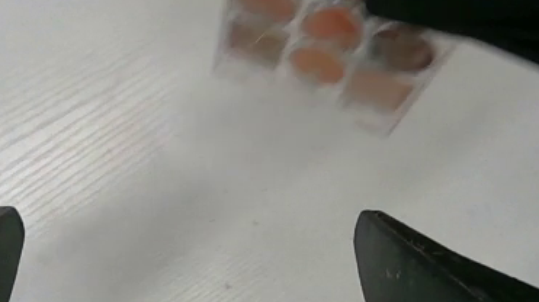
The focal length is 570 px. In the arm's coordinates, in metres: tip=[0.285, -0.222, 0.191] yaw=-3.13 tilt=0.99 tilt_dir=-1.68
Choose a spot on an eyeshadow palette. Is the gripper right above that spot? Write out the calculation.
Eyeshadow palette: at (297, 29)
Going straight down, the gripper lands at: (144, 216)
Gap right in the image ≈ 0.034 m
Gap up in the image ≈ 0.057 m
Image right, in the arm's axes = (cos(yaw), sin(yaw)) = (cos(-3.13), sin(-3.13)) = (-1.000, -0.012)
Image up, in the arm's axes = (-sin(yaw), cos(yaw)) = (0.012, -1.000)
Move = gap right × image right + gap up × image up = 0.034 × (-1.000, -0.012) + 0.057 × (0.012, -1.000) = (-0.033, -0.057) m
New position = tip + move = (0.285, -0.222) + (-0.033, -0.057) = (0.252, -0.279) m
Distance to move = √((-0.033)² + (-0.057)²) = 0.066 m
Lined up (within 0.02 m)? 0.066 ≥ 0.02, so no
